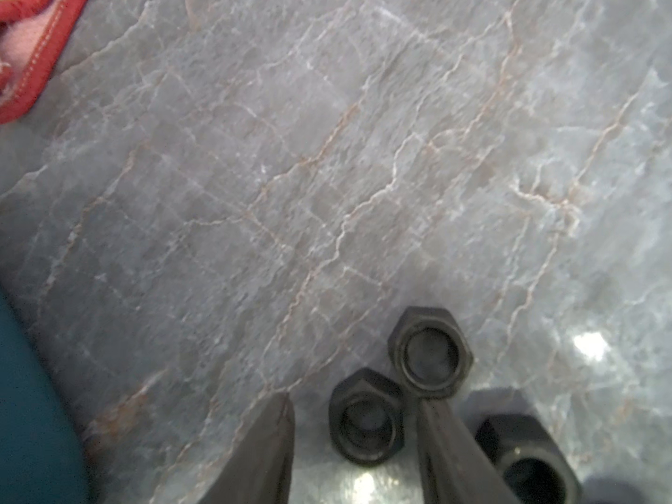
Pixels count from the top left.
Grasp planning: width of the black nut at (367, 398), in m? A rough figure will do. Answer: Around 0.02 metres, I'd say.
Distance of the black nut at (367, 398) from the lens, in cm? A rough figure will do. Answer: I'd estimate 9 centimetres.
